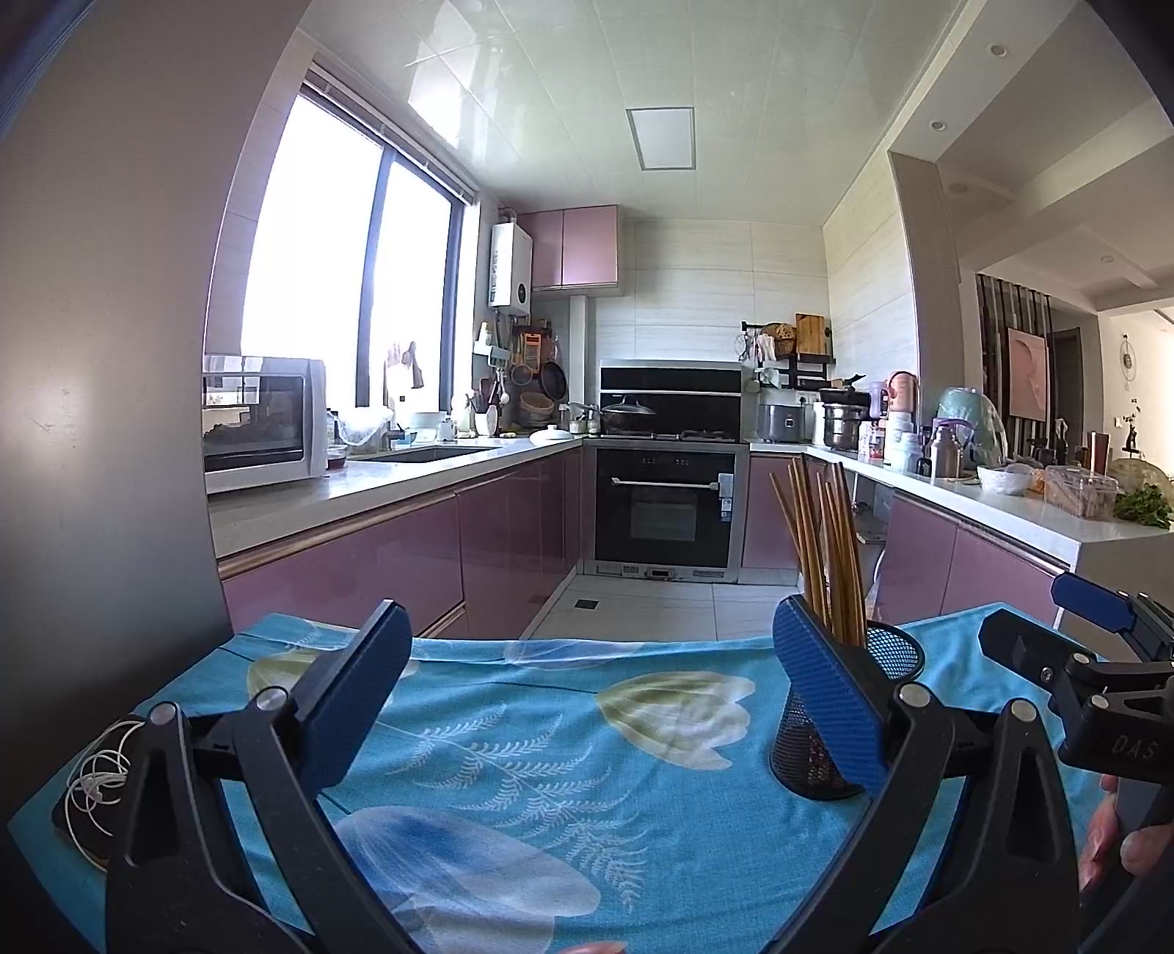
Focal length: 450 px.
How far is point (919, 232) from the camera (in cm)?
129.9
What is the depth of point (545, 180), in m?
2.140
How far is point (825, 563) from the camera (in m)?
0.269
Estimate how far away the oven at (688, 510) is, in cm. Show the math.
Real size ≈ 84.1 cm
Edges: (586, 506), (745, 513)
Size in pixels = √((745 - 586)² + (513 - 506)²) = 159 px
Depth = focal length × real size / size in pixels = 450 × 84.1 / 159 = 238.0 cm
